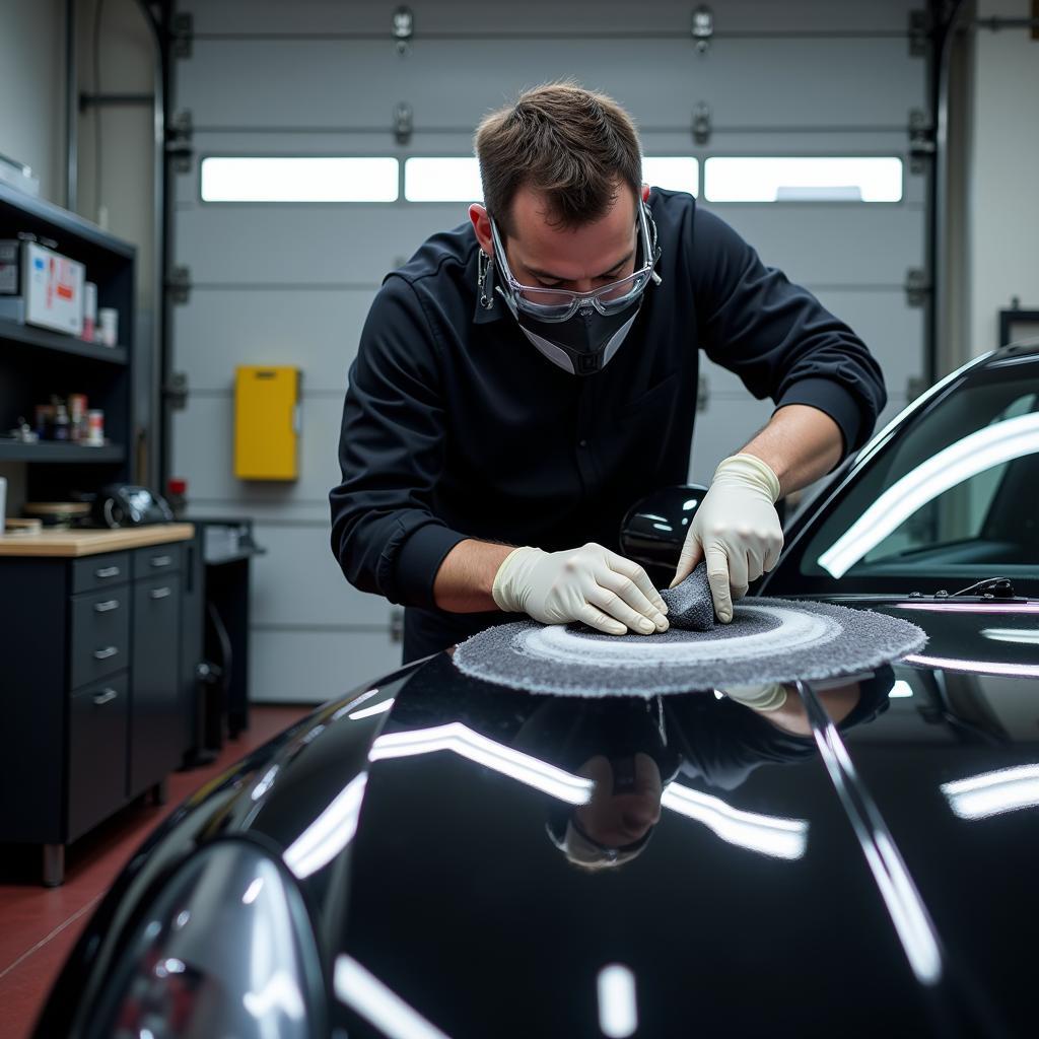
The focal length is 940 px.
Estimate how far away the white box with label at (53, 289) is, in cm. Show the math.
Edge pixels: (53, 250), (53, 331)
Real size ≈ 30.8 cm
Size in the image = 331 − 250 = 81 px
Distance = focal length × real size ÷ size in the image = 940 × 30.8 ÷ 81 = 357.4 cm
